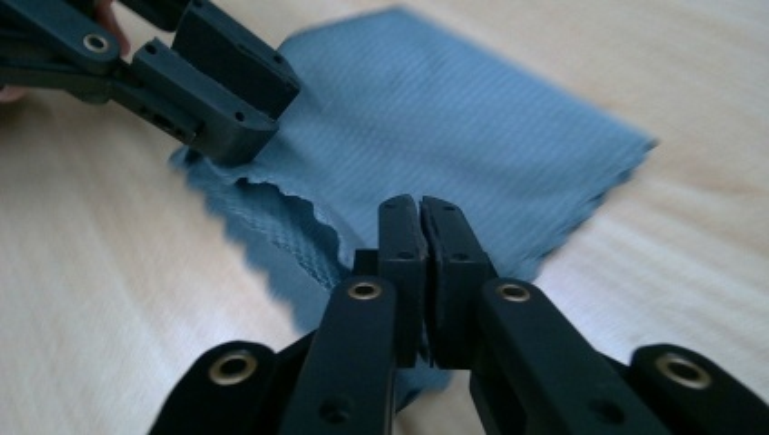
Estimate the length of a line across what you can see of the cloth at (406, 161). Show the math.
True span ≈ 11.1 cm
Endpoints: (276, 292), (507, 61)
Apparent span = √((507 − 276)² + (292 − 61)²) = 327 px
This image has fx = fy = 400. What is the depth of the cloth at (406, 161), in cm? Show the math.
Depth = focal length × true span / apparent span = 400 × 11.1 / 327 = 13.6 cm
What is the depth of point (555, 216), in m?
0.12
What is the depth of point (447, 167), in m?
0.12
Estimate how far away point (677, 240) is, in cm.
12.2
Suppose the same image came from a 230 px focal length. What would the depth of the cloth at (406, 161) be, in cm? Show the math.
Depth = focal length × true span / apparent span = 230 × 11.1 / 327 = 7.8 cm
